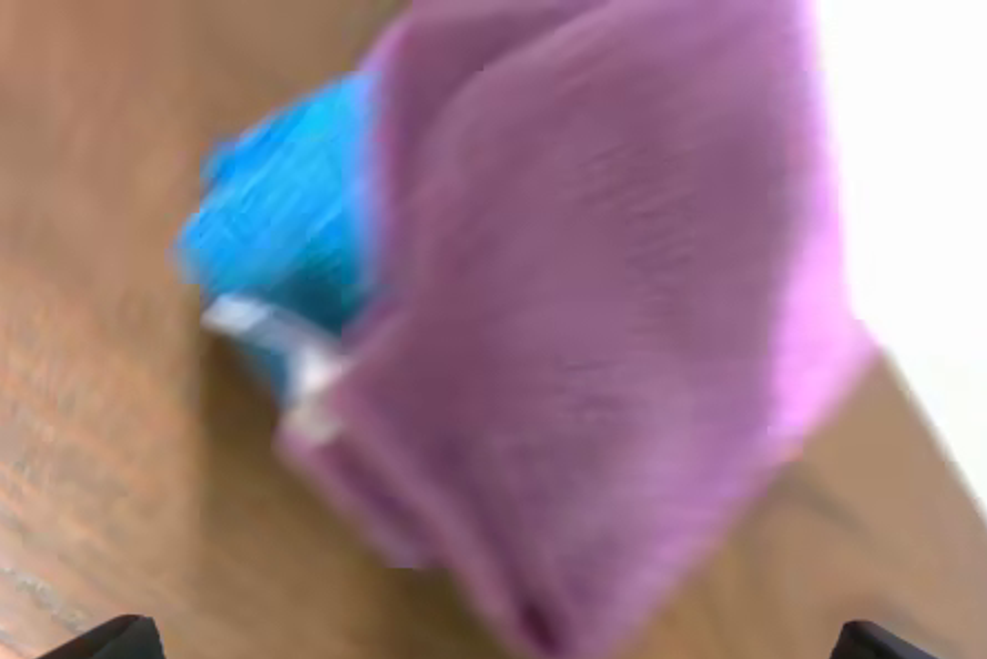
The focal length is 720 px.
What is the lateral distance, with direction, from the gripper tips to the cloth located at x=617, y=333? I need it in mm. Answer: Right by 30 mm
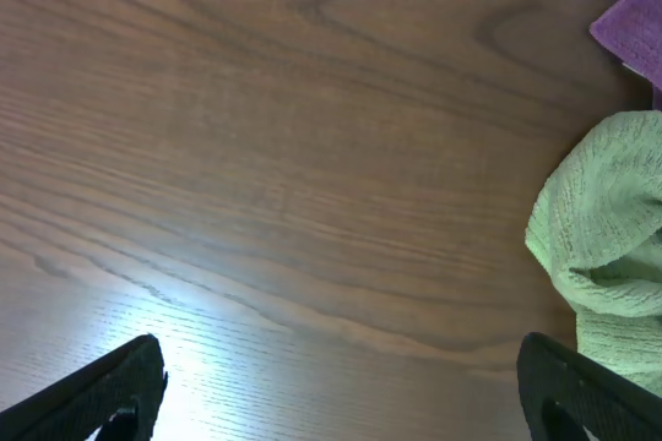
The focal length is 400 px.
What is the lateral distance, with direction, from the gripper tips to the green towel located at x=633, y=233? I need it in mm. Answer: Right by 204 mm
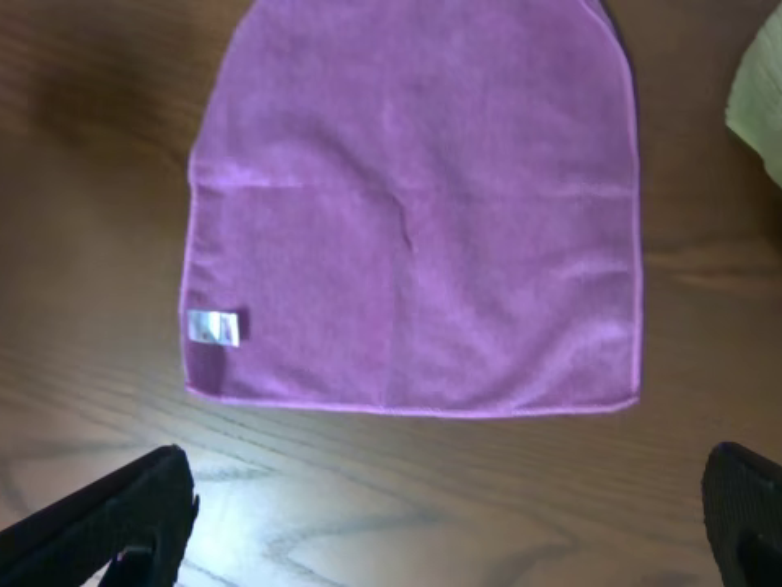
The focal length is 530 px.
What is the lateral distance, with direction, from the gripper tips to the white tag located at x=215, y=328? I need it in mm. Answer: Left by 149 mm
